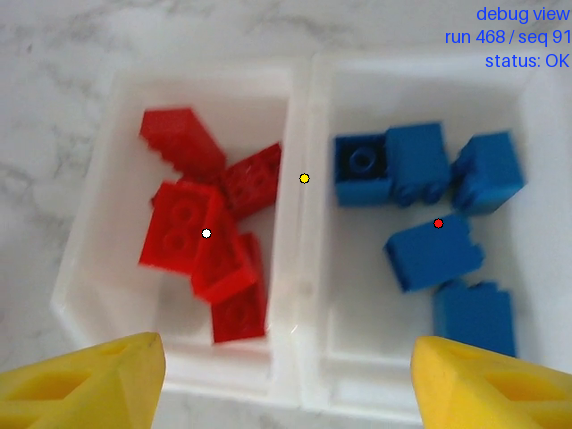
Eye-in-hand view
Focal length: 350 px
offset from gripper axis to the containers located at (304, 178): 0.7 cm right and 1.9 cm up
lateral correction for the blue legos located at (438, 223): Right
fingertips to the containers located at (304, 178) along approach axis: 8.8 cm
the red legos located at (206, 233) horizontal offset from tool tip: 4.3 cm left
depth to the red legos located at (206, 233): 18.3 cm
